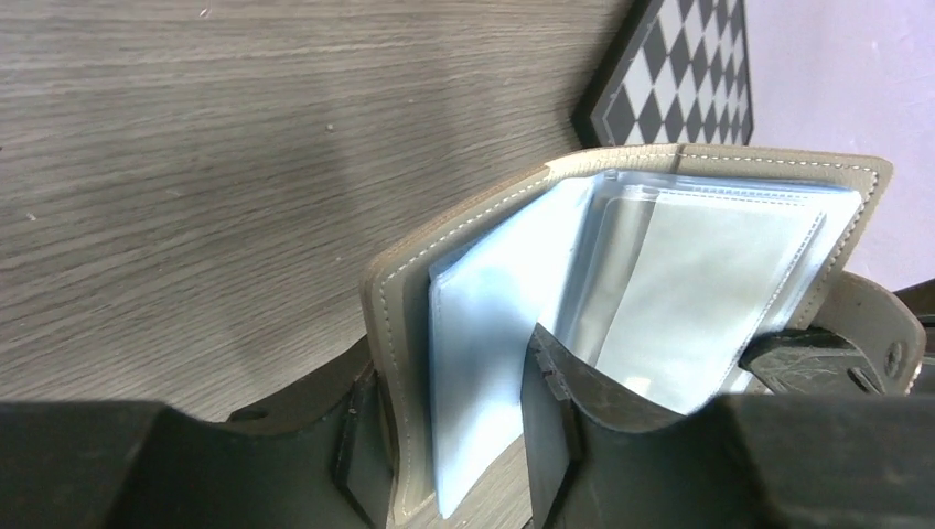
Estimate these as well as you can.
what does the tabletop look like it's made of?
wood or wood-look laminate
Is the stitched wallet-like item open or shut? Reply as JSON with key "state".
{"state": "open"}
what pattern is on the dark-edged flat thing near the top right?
black and white diamond checks
Do you need to move left to be aligned with the card holder at pixel (684, 277)? Answer yes or no.
no
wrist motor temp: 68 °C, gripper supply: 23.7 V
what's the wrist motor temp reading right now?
The wrist motor is reading 68 °C.
